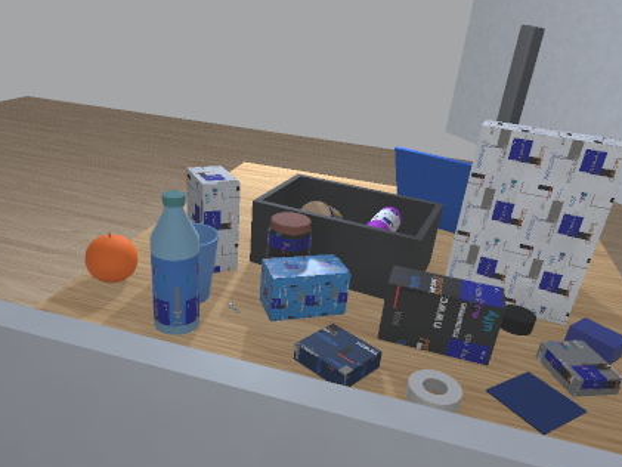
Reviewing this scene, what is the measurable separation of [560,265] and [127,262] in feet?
2.25

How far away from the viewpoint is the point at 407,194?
1.20 metres

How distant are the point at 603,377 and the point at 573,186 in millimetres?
277

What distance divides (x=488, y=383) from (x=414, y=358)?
0.336ft

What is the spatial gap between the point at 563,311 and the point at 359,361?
39.5 centimetres

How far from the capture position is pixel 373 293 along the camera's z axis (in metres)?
0.89

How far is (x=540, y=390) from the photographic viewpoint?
0.70 meters

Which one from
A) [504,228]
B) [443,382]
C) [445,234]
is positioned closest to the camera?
[443,382]

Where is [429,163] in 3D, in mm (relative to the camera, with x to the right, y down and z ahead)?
(241, -142, 1101)

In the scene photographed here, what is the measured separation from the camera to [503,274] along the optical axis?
2.877 ft

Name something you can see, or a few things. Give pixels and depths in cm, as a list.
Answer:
- cap (519, 319): 82.3 cm
- tile (537, 402): 67.6 cm
- box (337, 355): 68.3 cm

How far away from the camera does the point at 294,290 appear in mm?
782

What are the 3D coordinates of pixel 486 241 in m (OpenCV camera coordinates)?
(0.286, 0.015, 0.869)

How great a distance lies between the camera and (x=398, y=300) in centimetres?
74.4

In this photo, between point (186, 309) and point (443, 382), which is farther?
point (186, 309)

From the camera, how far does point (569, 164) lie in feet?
2.59

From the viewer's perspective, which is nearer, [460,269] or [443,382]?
[443,382]

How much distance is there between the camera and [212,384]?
0.24m
